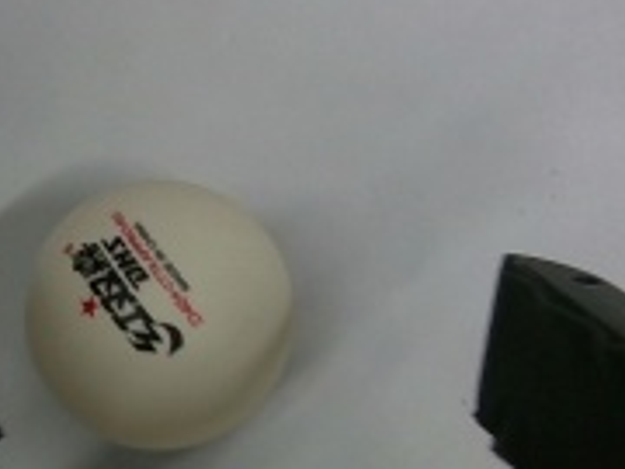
Looking through the camera, the spot at pixel [435, 206] is about 14.3 cm away.
As far as I can tell, the spot at pixel [491, 158] is 14.7 cm from the camera.
The distance from the spot at pixel [5, 224] to the spot at pixel [355, 39] is 7.0 cm.
The camera's distance to the spot at pixel [123, 137] comes out to 12.9 cm.
The image puts the spot at pixel [244, 446] at a depth of 13.2 cm.
Relative to the camera, the spot at pixel [5, 224] sits at a depth of 12.3 cm.
From where the picture was taken, the spot at pixel [355, 39] is about 14.1 cm away.
